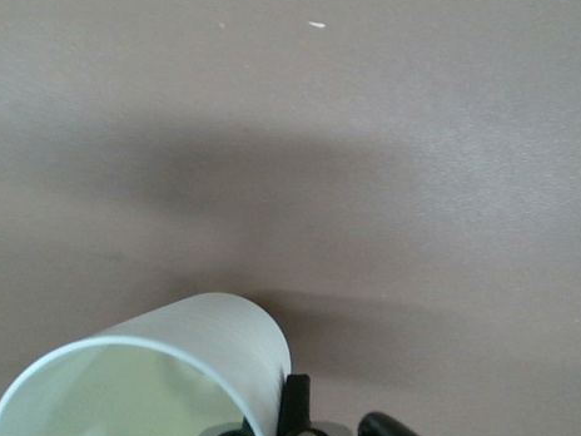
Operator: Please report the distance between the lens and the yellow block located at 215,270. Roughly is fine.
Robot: I can't spot any yellow block.
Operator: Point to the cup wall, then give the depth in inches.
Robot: 123,411, 7 inches
